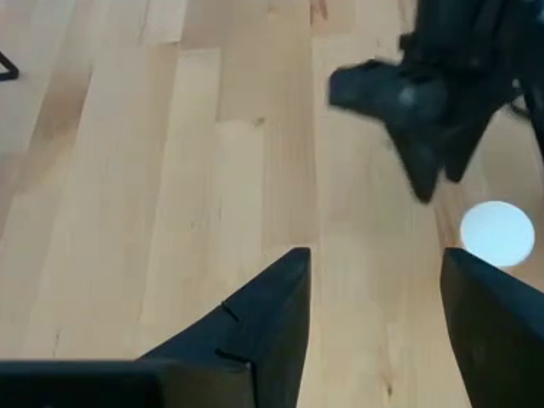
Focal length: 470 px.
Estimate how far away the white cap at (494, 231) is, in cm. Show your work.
True size ≈ 5.7 cm
Opposite edges: (464, 216), (532, 250)
Size in the image = √((532 - 464)² + (250 - 216)²) = 76 px
Distance = focal length · true size / size in the image = 470 · 5.7 / 76 = 35.2 cm
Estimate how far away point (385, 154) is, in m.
0.408
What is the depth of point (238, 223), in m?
0.390
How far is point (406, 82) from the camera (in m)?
0.220
